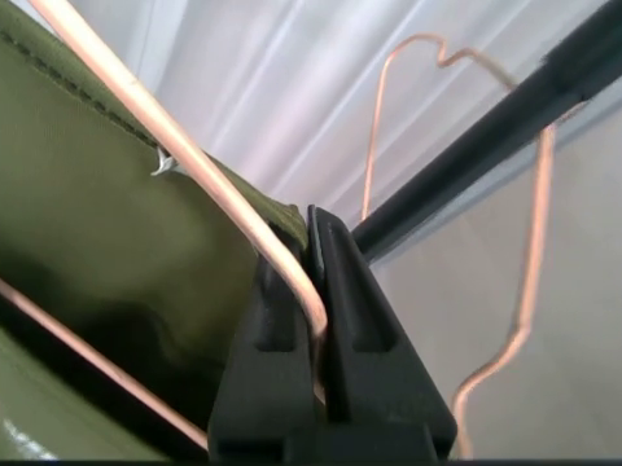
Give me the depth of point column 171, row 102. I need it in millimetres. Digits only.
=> 838
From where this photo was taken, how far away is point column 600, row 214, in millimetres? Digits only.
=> 1056
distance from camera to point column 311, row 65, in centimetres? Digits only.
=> 88.1
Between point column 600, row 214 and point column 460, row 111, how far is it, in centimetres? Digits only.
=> 41.0
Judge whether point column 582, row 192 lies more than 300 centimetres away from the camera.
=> No
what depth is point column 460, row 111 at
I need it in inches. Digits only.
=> 44.3
